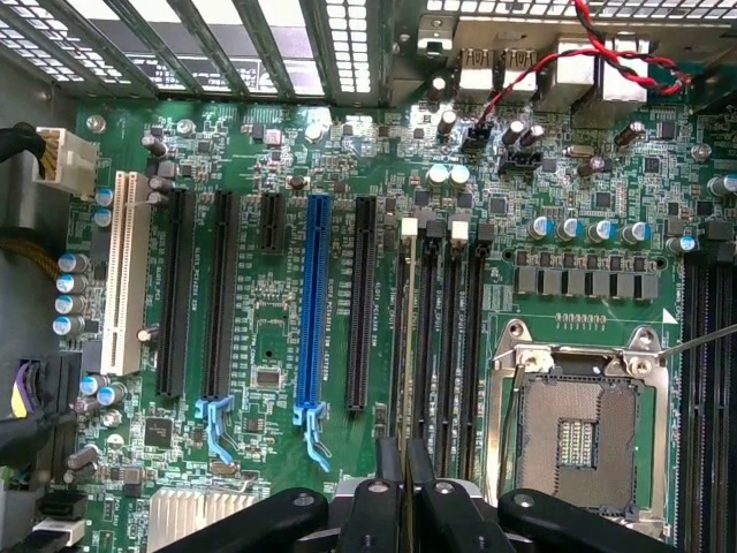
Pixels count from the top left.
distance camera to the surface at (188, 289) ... 7.9 in
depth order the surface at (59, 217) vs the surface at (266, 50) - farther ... the surface at (59, 217)
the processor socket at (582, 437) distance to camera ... 7.6 in
